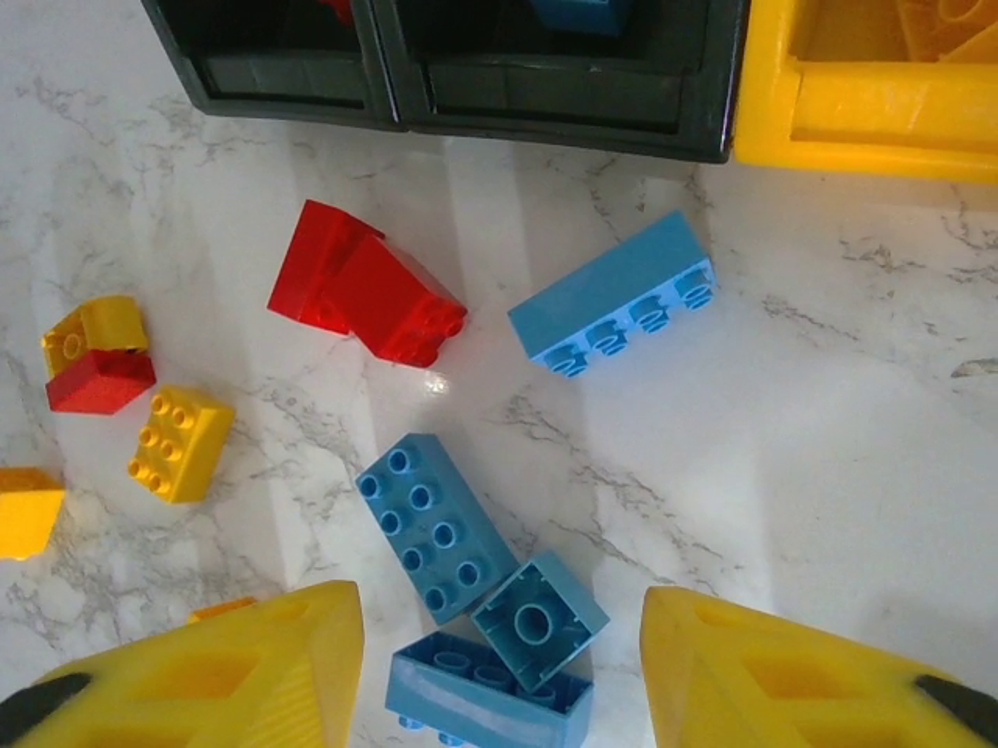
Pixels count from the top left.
Which is the farther of the long blue brick at x=612, y=295 and the yellow brick at x=180, y=444 from the gripper's fingertips?
a) the long blue brick b) the yellow brick
Answer: b) the yellow brick
Does the yellow bin at x=874, y=131 have to move farther from or closer to the camera to get to the yellow brick at x=180, y=444?
a) farther b) closer
Answer: a) farther
Could you check if the yellow brick at x=180, y=444 is to the left or right of the yellow bin at x=874, y=131 in this image?
a) left b) right
Answer: a) left
The yellow brick at x=180, y=444 doesn't move. Which direction in the frame, up or down, does the yellow bin at x=874, y=131 have to travel to reach it?
a) up b) down
Answer: b) down
